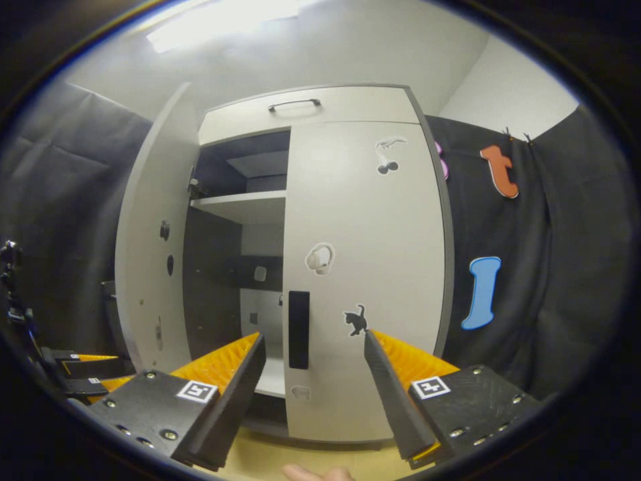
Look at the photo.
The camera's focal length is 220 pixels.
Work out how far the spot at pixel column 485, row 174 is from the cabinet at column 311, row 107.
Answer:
709 mm
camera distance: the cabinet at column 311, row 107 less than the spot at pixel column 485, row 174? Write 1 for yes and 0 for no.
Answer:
1
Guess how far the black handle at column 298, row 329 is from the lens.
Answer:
313 mm
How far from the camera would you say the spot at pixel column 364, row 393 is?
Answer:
290 mm
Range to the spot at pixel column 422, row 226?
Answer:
314 mm
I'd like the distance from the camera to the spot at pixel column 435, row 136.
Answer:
689 mm
